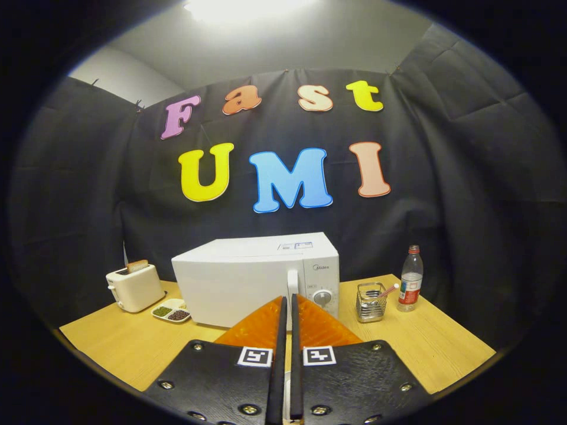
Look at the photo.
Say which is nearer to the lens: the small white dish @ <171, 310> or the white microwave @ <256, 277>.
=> The white microwave.
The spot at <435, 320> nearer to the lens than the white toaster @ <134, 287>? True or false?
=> True.
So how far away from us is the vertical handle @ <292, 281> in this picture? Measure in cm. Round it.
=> 36 centimeters.
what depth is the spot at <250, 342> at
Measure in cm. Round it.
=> 8 centimeters.
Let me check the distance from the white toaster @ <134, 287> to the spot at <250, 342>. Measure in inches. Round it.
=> 27 inches.
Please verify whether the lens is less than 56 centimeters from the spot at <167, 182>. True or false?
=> False.
